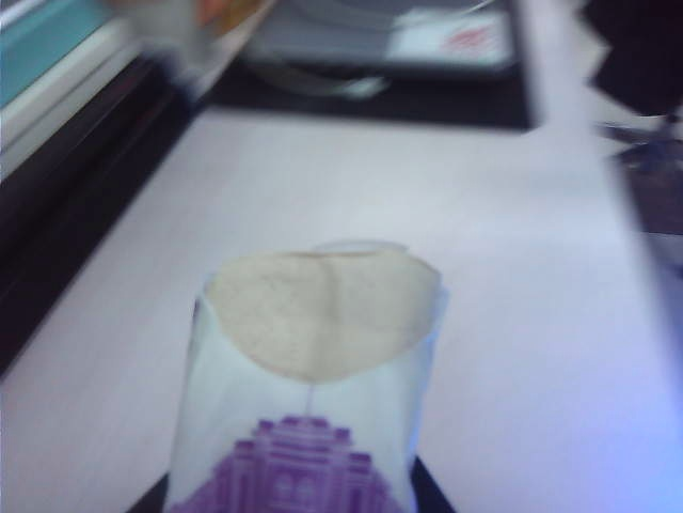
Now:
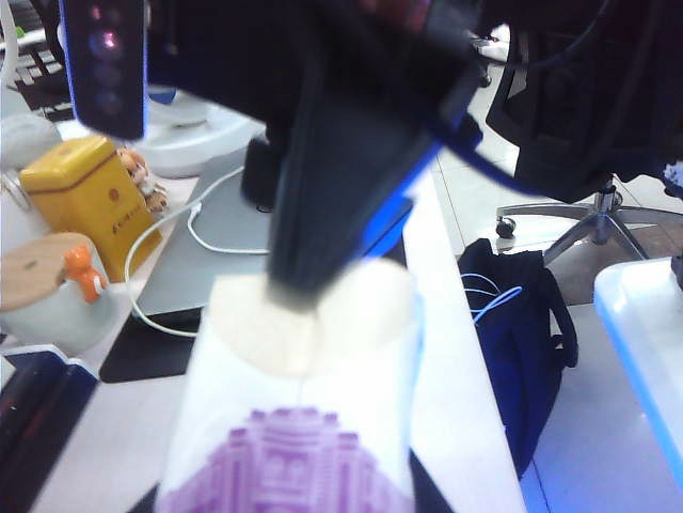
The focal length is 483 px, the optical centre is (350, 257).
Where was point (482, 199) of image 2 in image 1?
hidden
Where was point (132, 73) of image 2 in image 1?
moved
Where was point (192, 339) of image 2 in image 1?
[295, 96]
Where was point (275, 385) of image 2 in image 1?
moved
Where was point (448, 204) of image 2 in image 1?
hidden
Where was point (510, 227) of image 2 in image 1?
hidden
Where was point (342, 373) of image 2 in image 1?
moved
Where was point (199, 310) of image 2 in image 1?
[307, 68]
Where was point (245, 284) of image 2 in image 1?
moved
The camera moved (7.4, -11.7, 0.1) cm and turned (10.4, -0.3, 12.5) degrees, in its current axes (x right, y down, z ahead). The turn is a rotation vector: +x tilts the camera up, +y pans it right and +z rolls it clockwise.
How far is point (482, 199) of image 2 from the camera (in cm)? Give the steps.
In image 1: hidden, so can't triangulate
Depth by eye ≈ 174.2 cm
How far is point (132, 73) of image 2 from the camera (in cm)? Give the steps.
In image 1: it moved, so can't triangulate
Depth by eye ≈ 15.3 cm
